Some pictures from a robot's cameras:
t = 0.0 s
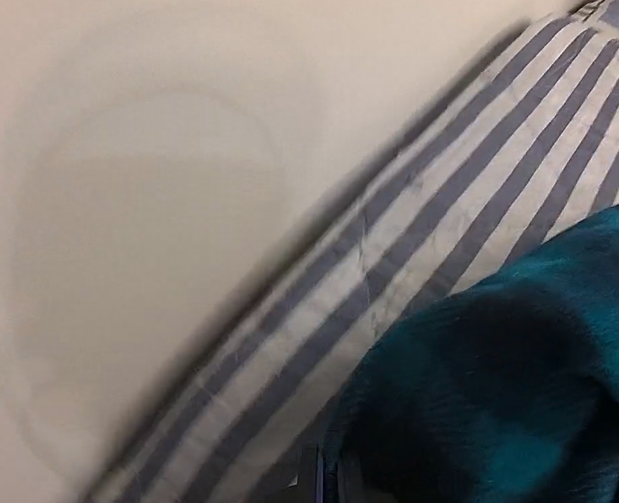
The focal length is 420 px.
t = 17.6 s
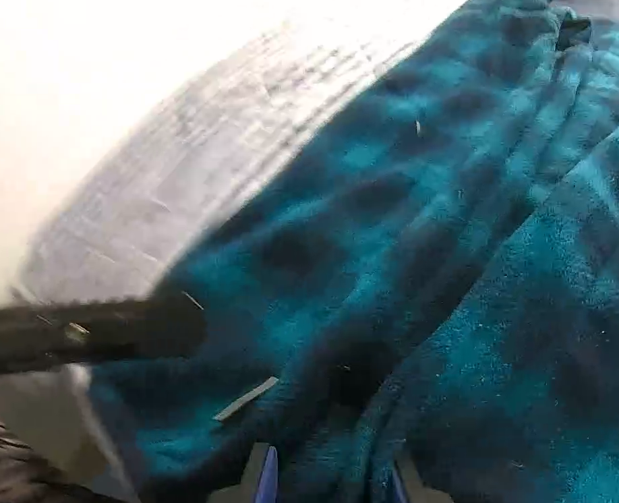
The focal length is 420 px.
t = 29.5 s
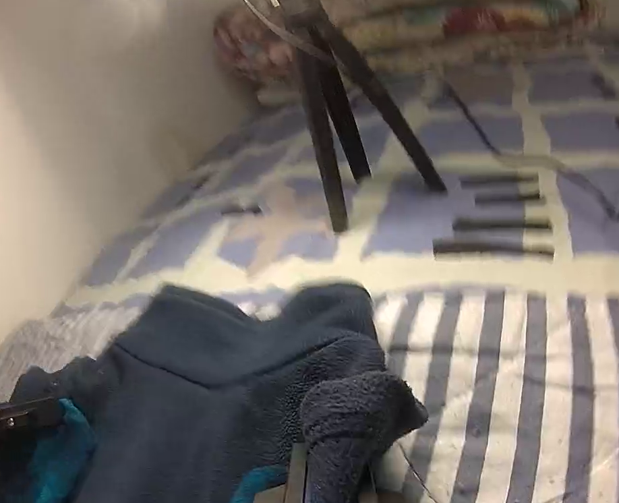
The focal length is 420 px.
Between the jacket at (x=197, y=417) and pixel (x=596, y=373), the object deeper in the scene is the jacket at (x=197, y=417).
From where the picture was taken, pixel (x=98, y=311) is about 15.8 in away.
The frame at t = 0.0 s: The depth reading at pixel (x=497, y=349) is 4.4 in.
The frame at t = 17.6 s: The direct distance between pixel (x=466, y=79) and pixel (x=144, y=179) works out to 11.4 in.
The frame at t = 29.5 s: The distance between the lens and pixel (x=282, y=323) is 8.3 in.
